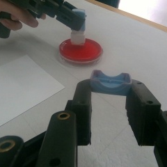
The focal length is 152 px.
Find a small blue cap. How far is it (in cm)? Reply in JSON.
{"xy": [110, 81], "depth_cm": 8.2}
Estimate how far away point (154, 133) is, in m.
0.070
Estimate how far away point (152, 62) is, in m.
0.284
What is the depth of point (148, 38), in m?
0.355
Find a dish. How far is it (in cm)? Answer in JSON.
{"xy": [81, 52], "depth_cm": 26.2}
